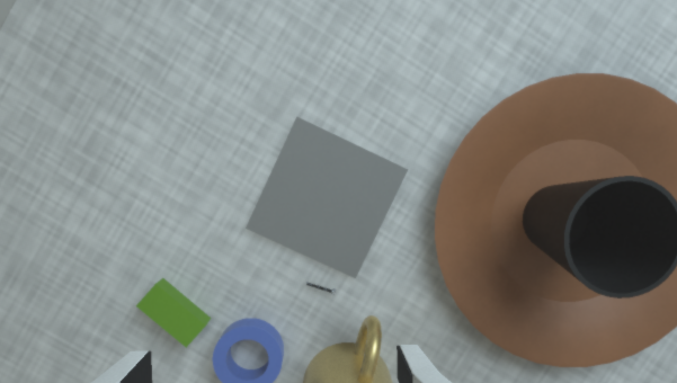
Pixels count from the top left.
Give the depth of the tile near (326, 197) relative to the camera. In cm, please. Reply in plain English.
From where the picture was taken, the tile near (326, 197) is about 37.8 centimeters away.
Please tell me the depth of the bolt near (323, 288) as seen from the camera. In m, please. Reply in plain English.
The bolt near (323, 288) appears at a camera distance of 0.383 meters.
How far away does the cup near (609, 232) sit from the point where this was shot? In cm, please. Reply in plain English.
From the viewpoint of this photo, the cup near (609, 232) is 35.5 centimeters away.
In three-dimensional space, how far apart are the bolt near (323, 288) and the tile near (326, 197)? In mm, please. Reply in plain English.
The estimated distance from the tile near (326, 197) to the bolt near (323, 288) is 71 millimeters.
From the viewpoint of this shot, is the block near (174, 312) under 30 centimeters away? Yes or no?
no
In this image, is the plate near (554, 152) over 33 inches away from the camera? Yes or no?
no
